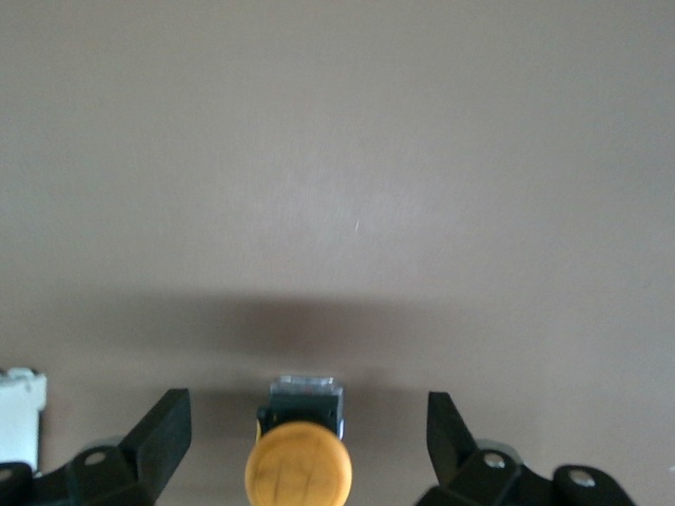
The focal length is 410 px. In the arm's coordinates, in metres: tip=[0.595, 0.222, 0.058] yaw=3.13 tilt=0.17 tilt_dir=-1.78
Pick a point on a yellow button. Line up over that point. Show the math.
Yellow button: at (299, 464)
Where the gripper would land: (315, 369)
Offset right in the picture ≈ -0.005 m
Offset up in the picture ≈ -0.017 m
Picture right, in the arm's axes = (cos(yaw), sin(yaw)) = (cos(3.13), sin(3.13)) = (-1.000, 0.012)
Picture up, in the arm's axes = (-sin(yaw), cos(yaw)) = (-0.012, -1.000)
Move = offset right · picture right + offset up · picture up = -0.005 · (-1.000, 0.012) + (-0.017) · (-0.012, -1.000) = (0.005, 0.017) m
Goal = tip + move = (0.595, 0.222) + (0.005, 0.017) = (0.600, 0.239) m
Length of the move = √(0.005² + 0.017²) = 0.018 m
Lined up before moving (within 0.02 m)? 0.018 < 0.02, so yes
